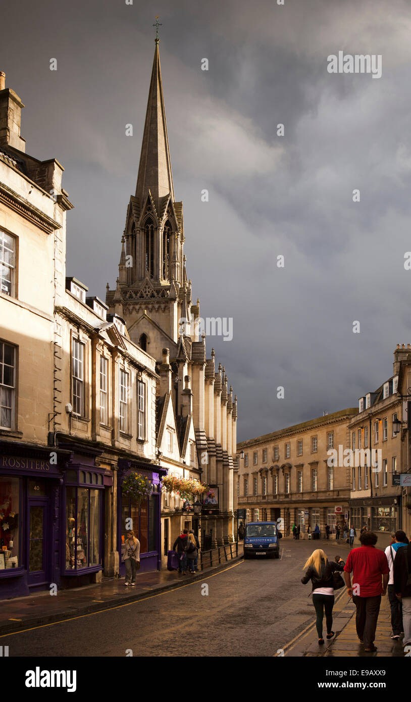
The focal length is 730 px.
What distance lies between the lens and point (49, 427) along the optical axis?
64.6 ft

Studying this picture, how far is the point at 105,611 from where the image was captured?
630 inches

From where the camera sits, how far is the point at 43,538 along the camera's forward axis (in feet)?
62.8

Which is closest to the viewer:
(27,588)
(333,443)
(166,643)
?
(166,643)

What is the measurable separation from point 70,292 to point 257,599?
10.4m

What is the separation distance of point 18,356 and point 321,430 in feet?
189

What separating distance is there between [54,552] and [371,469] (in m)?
36.2

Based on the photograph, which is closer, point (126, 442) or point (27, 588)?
point (27, 588)

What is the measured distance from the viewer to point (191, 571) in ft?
87.1

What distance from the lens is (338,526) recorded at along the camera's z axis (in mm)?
62969

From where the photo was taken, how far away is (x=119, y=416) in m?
26.6

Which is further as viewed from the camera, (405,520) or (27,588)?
(405,520)

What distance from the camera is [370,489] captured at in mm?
52656

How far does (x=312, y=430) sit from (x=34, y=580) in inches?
2325

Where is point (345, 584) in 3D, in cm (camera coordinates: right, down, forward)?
(211, 352, 1101)

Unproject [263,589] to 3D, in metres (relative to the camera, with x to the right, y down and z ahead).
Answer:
(1.74, 7.10, 21.70)

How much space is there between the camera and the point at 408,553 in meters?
10.6

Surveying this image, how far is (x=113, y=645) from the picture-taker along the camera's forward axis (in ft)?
36.6

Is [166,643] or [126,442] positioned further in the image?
[126,442]

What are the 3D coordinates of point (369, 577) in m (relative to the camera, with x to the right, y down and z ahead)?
(2.35, 3.24, 10.43)

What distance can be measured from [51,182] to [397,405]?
33.7 meters

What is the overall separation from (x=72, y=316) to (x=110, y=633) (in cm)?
1097

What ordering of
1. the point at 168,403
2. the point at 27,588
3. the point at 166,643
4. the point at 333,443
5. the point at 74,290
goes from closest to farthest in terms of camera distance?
the point at 166,643
the point at 27,588
the point at 74,290
the point at 168,403
the point at 333,443
